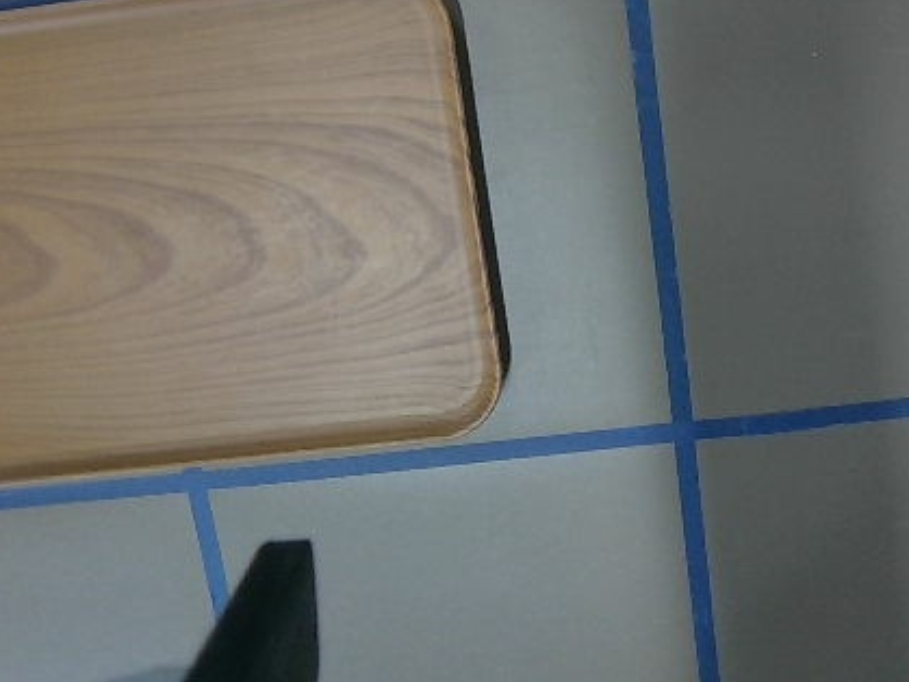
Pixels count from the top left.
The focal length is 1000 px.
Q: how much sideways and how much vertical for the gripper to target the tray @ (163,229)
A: Left by 18.7 centimeters / up by 1.1 centimeters.
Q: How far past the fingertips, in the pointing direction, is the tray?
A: 31.2 centimeters.
